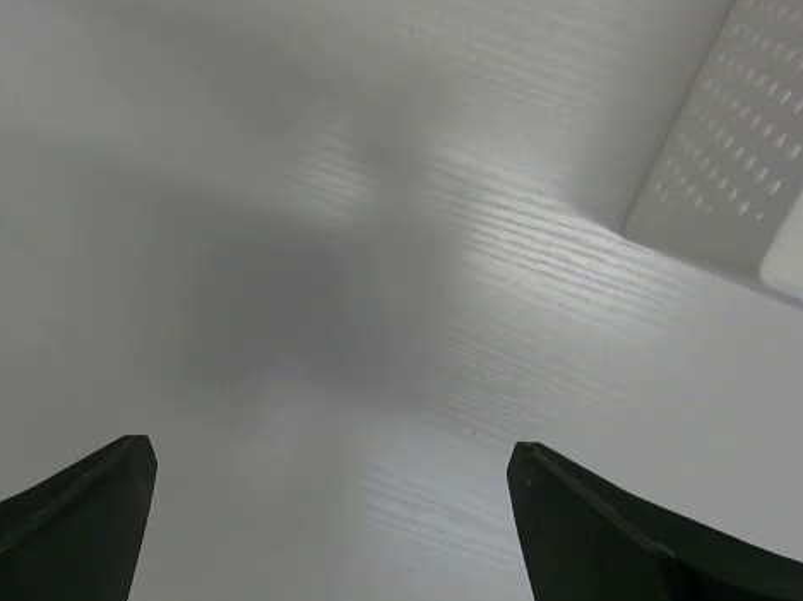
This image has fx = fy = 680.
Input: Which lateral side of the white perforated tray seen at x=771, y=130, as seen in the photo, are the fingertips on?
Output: left
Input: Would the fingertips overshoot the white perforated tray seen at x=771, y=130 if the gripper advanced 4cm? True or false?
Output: false
